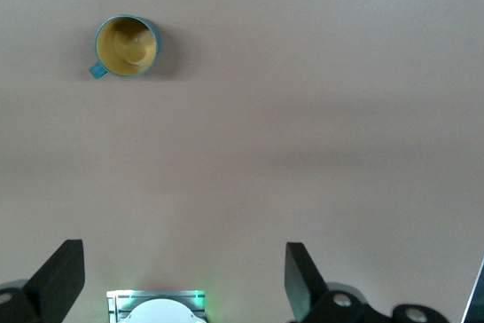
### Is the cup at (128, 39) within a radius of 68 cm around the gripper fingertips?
Yep

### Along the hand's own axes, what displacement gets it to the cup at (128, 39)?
11.4 cm left; 14.9 cm up; 39.5 cm forward

